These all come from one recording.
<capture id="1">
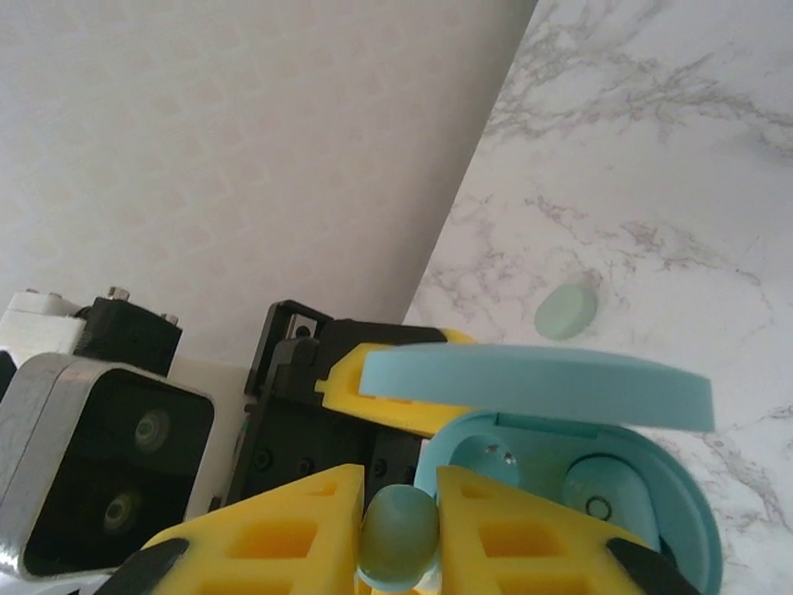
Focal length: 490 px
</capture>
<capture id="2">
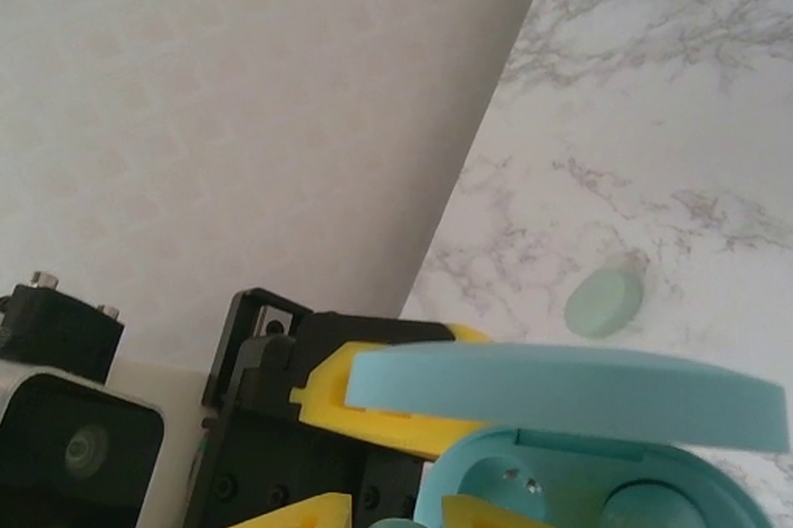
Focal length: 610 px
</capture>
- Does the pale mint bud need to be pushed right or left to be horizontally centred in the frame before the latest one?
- Left.
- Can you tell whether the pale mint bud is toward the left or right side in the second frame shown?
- Right.
